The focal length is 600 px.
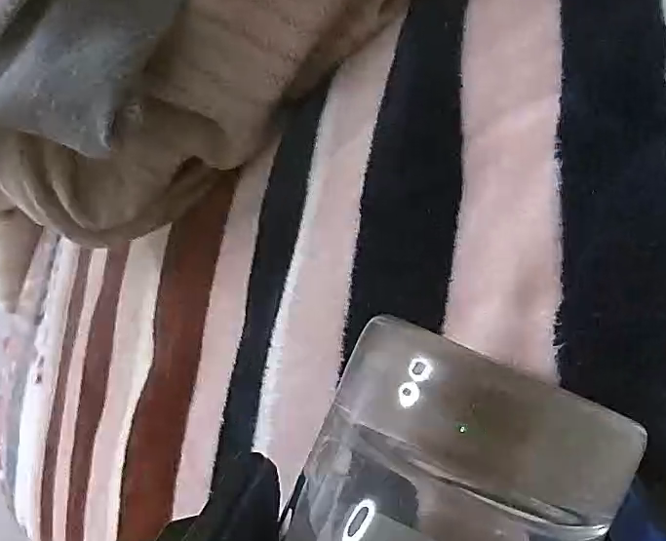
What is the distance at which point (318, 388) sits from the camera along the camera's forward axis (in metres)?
0.177

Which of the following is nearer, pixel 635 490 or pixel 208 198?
pixel 635 490

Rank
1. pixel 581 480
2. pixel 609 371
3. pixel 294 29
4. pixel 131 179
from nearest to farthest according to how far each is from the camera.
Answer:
1. pixel 581 480
2. pixel 609 371
3. pixel 294 29
4. pixel 131 179

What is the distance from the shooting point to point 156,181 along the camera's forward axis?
262 millimetres

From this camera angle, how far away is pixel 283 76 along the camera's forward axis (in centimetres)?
22.6

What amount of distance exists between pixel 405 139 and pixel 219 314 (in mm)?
114

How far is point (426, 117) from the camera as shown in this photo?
0.577 feet

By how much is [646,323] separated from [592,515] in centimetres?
4.0

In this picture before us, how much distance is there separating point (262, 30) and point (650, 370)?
18.3cm

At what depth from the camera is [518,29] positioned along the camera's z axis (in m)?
0.156

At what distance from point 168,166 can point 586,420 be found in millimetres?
219

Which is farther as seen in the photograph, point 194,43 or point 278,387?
point 194,43

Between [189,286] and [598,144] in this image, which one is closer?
[598,144]

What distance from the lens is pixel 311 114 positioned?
0.773 feet

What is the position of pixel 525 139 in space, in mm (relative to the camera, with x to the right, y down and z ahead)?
(47, -33, 141)

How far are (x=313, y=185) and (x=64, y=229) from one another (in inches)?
5.73

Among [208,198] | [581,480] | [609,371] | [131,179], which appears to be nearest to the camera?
[581,480]

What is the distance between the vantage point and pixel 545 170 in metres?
0.133

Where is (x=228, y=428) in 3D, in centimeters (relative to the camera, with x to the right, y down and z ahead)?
(-4.0, 5.8, 21.6)

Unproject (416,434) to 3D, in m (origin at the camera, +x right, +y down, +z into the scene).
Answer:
(0.012, 0.025, 0.087)

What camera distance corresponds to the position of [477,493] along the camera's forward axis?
83 mm

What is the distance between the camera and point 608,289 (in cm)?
11.0

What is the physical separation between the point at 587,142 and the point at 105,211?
0.723ft
